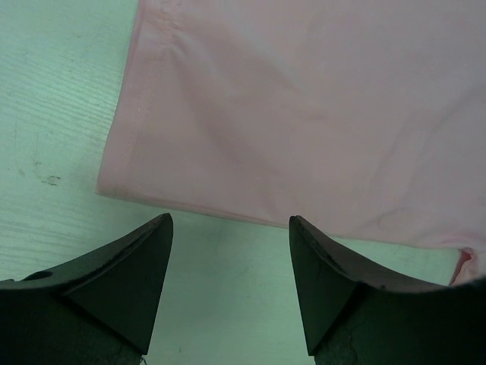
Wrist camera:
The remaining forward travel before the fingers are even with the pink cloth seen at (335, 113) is 0.123m.
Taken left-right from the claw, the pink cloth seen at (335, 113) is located 0.081m to the right.
